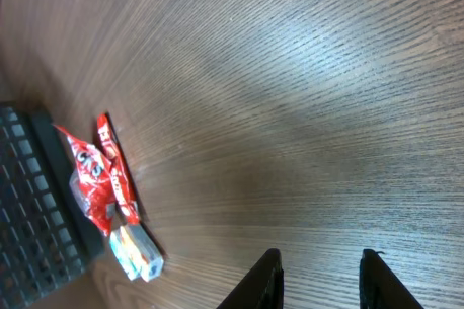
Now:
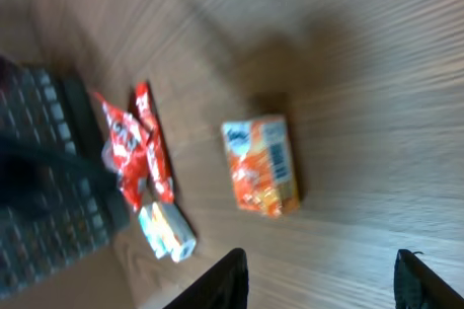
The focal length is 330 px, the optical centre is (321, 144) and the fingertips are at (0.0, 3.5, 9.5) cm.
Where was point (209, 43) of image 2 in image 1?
[153, 75]
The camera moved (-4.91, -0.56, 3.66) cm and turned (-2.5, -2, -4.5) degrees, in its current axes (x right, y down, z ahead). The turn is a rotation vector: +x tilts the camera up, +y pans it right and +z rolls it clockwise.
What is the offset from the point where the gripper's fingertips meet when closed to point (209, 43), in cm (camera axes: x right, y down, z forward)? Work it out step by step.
Match in image 1: (153, 75)
Lens distortion: small
Without the rotation = (153, 75) rotated by (2.5, 2, 4.5) degrees = (172, 49)
Disparity in x = 172 - 209 = -37 px
Pixels from centre = 172 - 321 = -149 px
Depth = (focal length × move right - pixels from centre × move ahead) / disparity = (330 × (-4.91) - (-149) × 3.66) / (-37) = (-1620.3 - (-545.34)) / (-37) = -1074.96 / (-37) = 29.1 cm
Right of the camera = (x - centre x) × depth / focal length = (209 - 321) × 29.1 / 330 = -9.9 cm
Down from the camera = (y - centre y) × depth / focal length = (43 - 144) × 29.1 / 330 = -8.9 cm
Offset = (right, down, depth) - fingertips = (-9.9, -8.9, 29.1) - (0.0, 3.5, 9.5) = (-9.9, -12.4, 19.6) cm
Is that point where the fingertips would close? no
